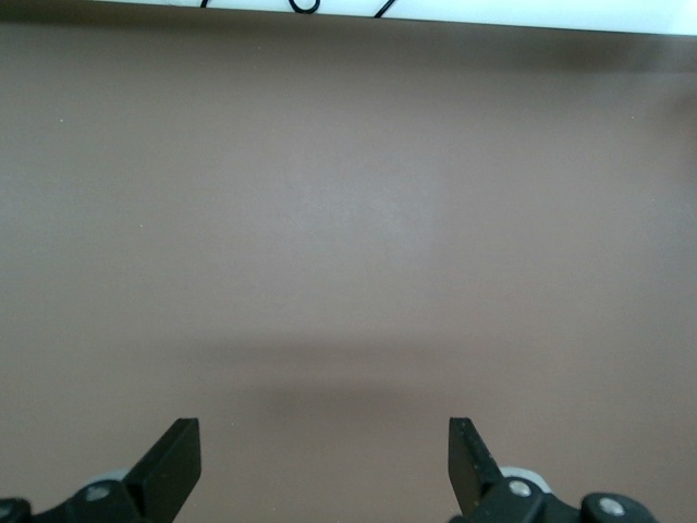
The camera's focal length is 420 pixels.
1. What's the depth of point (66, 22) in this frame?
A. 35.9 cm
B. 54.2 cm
B. 54.2 cm
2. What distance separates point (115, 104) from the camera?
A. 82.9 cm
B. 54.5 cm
B. 54.5 cm
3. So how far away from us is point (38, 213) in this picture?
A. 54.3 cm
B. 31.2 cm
A. 54.3 cm
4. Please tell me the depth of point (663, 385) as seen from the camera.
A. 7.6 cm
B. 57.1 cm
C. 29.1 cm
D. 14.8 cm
B. 57.1 cm
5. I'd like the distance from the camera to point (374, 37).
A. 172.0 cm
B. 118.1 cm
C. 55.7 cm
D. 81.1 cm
C. 55.7 cm
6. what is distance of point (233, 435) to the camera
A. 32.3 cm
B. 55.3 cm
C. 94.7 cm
B. 55.3 cm
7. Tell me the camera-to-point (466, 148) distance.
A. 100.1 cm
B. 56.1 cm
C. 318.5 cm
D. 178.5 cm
B. 56.1 cm
